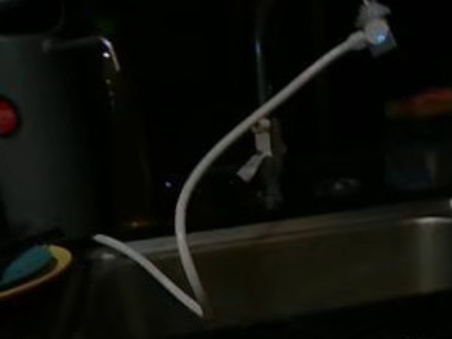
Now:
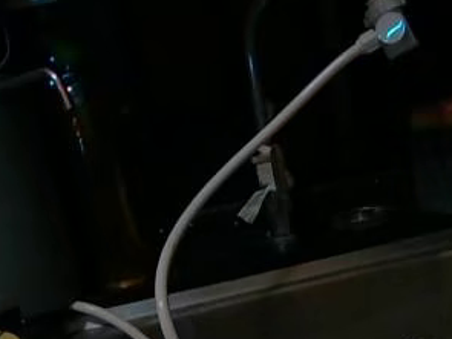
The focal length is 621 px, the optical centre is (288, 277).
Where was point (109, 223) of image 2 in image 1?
[129, 171]
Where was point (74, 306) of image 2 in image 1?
[95, 237]
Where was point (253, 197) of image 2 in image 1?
[251, 160]
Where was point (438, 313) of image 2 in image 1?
[396, 270]
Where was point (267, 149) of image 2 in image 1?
[266, 121]
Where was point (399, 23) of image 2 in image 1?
[383, 28]
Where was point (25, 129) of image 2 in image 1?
[69, 85]
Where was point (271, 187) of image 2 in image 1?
[267, 153]
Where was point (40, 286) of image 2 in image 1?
[70, 217]
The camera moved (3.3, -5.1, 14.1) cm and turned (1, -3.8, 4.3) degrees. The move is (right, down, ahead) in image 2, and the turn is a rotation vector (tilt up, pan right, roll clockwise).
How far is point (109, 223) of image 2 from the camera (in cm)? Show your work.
Match in image 1: (129, 171)
Lens distortion: small
Without the rotation = (129, 171) rotated by (-1, 3.8, -4.3) degrees = (166, 194)
Parallax in x = 166 − 109 = 57 px
Pixels from centre = 166 − 288 = -122 px
Depth = (focal length × move right − pixels from centre × move ahead) / parallax = (621 × 3.3 − (-122) × 14.1) / 57 = (2049.3 − (-1720.2)) / 57 = 3769.5 / 57 = 66.1 cm
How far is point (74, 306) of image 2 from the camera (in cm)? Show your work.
Match in image 1: (95, 237)
Lens distortion: small
Without the rotation = (95, 237) rotated by (-1, 3.8, -4.3) degrees = (137, 261)
Parallax in x = 137 − 74 = 63 px
Pixels from centre = 137 − 288 = -151 px
Depth = (focal length × move right − pixels from centre × move ahead) / parallax = (621 × 3.3 − (-151) × 14.1) / 63 = (2049.3 − (-2129.1)) / 63 = 4178.4 / 63 = 66.3 cm
